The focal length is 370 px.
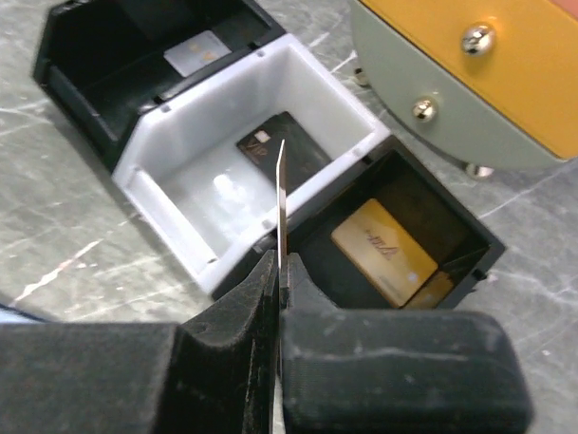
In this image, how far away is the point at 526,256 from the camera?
0.35 metres

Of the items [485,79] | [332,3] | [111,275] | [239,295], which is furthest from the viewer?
[332,3]

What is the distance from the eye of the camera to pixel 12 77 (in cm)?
34.7

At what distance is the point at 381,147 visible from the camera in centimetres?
27.9

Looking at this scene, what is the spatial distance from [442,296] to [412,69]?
19.2cm

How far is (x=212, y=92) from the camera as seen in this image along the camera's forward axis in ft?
0.92

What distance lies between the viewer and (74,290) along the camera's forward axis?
0.957ft

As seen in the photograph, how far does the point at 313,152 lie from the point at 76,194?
21.0 cm

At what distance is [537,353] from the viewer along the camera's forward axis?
0.32 metres

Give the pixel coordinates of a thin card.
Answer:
(282,192)

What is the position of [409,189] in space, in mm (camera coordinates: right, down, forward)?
(97, -22, 296)

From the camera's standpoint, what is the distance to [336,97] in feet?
0.98

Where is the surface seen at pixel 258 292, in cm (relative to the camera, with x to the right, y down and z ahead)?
(-0.8, 2.0, 10.0)

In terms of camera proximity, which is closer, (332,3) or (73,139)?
(73,139)

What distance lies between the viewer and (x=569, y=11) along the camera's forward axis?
21.4cm

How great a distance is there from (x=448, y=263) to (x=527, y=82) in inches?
5.88

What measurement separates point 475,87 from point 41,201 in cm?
36.3

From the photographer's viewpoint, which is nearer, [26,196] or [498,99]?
[498,99]
